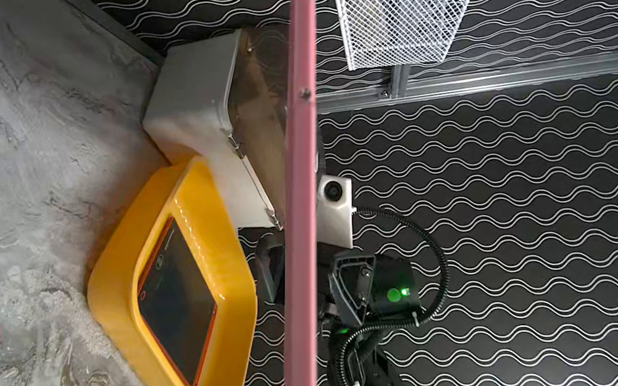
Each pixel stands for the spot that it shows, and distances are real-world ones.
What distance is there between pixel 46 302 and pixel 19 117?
0.160 meters

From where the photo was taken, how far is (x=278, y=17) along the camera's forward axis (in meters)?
0.517

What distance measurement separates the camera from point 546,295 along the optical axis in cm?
76.4

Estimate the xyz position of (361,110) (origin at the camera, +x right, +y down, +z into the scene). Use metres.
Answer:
(0.124, -0.187, 0.884)

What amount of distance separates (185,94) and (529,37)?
605 millimetres

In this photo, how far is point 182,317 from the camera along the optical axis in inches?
23.23

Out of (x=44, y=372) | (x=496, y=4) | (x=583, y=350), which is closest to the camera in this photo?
(x=44, y=372)

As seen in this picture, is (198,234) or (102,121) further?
(198,234)

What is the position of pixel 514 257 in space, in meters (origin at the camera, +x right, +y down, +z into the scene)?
(0.423, 0.122, 0.783)

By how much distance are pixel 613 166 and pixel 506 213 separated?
230mm

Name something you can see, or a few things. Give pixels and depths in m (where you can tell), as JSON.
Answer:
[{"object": "pink tablet", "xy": [303, 190]}, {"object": "yellow storage box", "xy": [119, 305], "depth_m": 0.389}, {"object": "red-framed tablet", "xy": [177, 305], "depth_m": 0.573}]

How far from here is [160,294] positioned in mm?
532

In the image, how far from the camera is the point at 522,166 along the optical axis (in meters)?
0.800

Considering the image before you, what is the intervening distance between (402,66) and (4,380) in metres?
0.740

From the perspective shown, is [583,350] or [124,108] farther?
[583,350]

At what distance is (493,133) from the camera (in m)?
0.818

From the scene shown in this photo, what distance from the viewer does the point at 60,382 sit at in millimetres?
372

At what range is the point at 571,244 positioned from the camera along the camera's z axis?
0.766 meters
